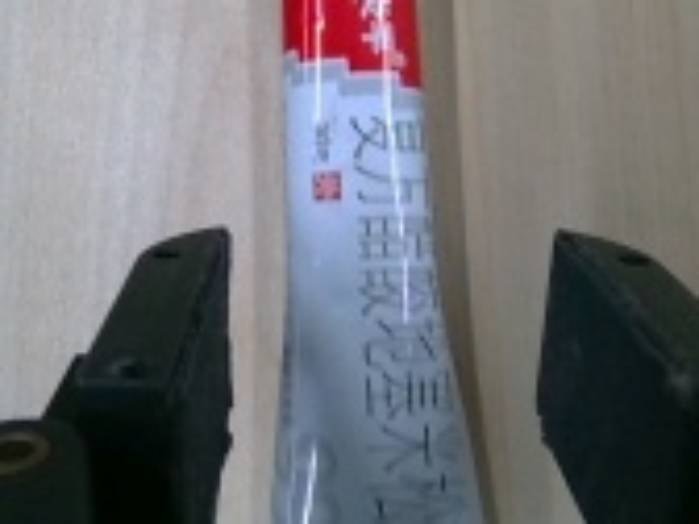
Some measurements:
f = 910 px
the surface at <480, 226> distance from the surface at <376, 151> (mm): 25
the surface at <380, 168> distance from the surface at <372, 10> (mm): 22
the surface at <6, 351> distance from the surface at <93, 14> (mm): 56
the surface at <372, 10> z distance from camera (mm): 122
